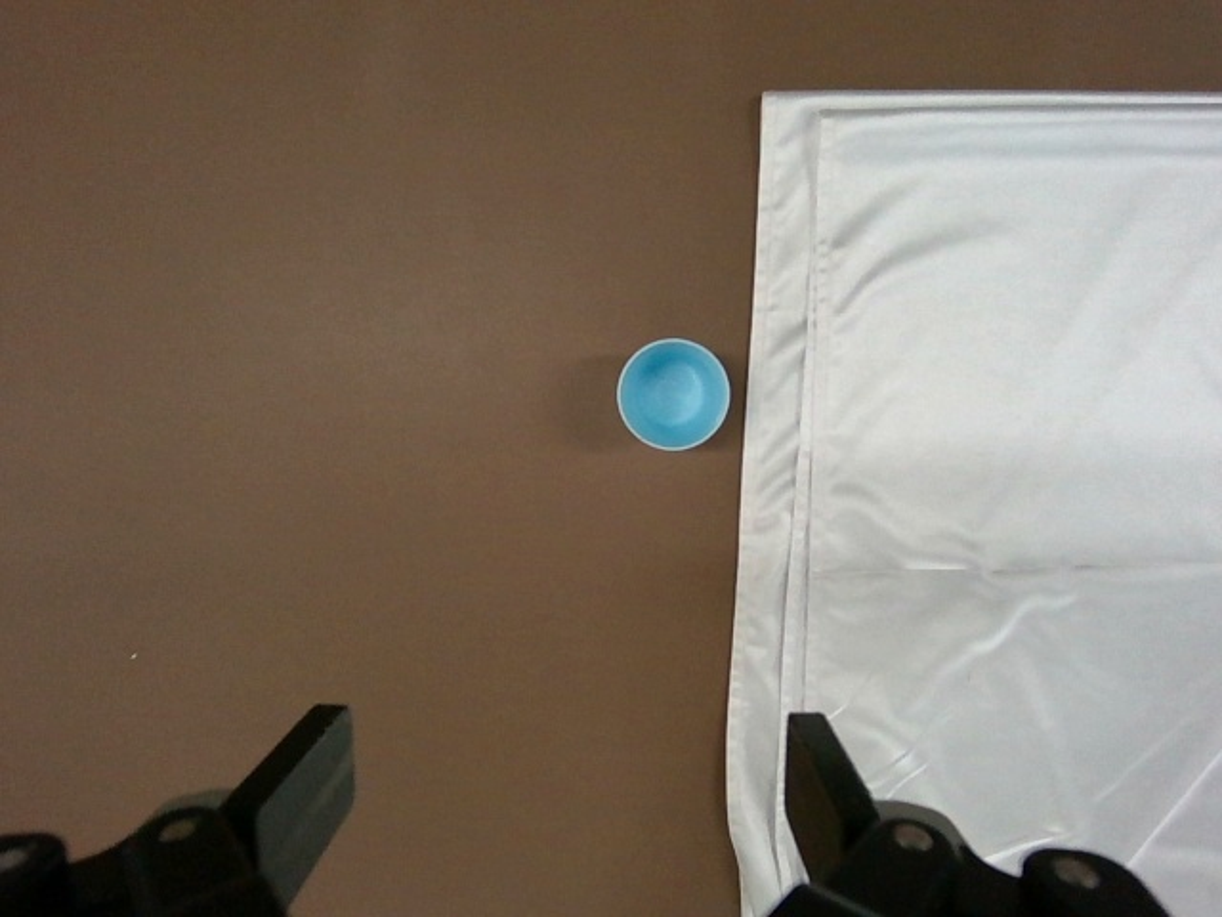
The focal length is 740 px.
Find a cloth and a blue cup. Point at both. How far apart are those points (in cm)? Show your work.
Cloth: pixel (982, 533), depth ~ 58.9 cm
Blue cup: pixel (673, 392), depth ~ 58.0 cm
Difference across the image ~ 27.2 cm
Depth difference = 58.9 - 58.0 = 0.9 cm
Distance = sqrt(difference across the image**2 + depth difference**2) = sqrt(27.2**2 + 0.9**2) = 27.2 cm
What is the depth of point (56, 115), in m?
0.588
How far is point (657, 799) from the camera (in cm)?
62.8
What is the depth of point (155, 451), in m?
0.614
